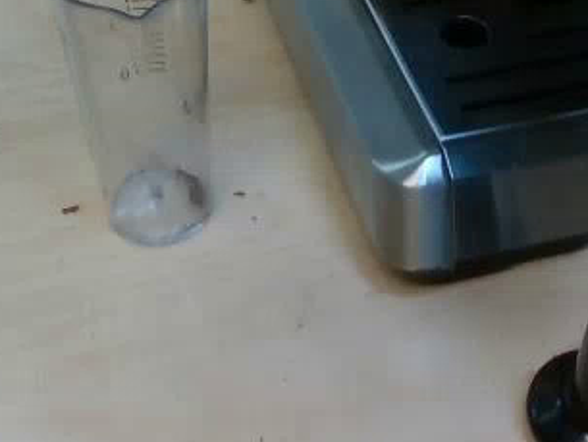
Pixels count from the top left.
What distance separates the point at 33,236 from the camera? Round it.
44cm.
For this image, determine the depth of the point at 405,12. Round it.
44cm.
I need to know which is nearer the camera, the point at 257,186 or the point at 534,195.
The point at 534,195.
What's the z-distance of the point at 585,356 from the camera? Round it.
35cm.
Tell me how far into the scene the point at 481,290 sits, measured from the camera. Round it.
42cm.
